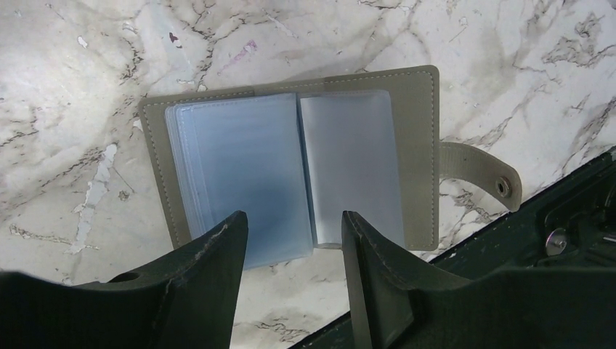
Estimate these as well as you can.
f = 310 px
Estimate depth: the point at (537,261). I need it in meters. around 0.303 meters
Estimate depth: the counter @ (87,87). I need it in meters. around 0.148 meters
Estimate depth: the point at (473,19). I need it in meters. around 0.217 meters
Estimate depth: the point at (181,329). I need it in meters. around 0.071 meters
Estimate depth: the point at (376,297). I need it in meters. around 0.080 meters
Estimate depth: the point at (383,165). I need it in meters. around 0.166 meters
